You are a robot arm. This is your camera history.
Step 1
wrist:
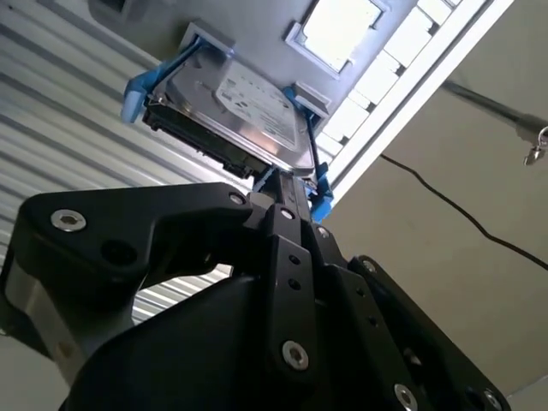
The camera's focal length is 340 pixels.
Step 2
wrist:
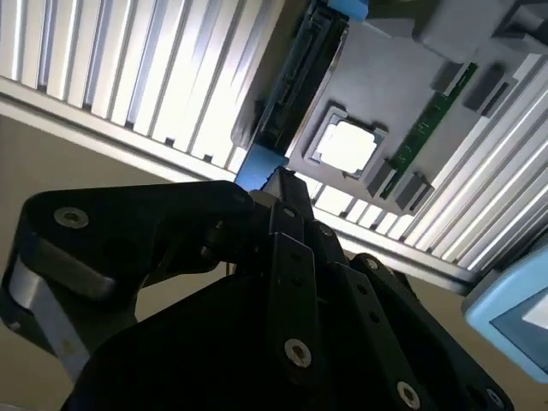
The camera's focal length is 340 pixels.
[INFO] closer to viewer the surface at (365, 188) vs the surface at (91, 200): surface at (91, 200)
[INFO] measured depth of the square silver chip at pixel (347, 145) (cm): 32
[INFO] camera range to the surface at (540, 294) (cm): 38
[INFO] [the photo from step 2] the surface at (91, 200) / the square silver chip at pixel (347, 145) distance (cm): 27
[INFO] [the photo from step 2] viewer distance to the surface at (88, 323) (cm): 7
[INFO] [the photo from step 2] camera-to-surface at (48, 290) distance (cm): 7
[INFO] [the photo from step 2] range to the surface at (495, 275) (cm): 38
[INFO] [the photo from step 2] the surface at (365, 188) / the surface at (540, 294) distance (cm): 24
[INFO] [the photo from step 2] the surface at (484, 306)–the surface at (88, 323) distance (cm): 44
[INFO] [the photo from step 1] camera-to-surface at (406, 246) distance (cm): 146
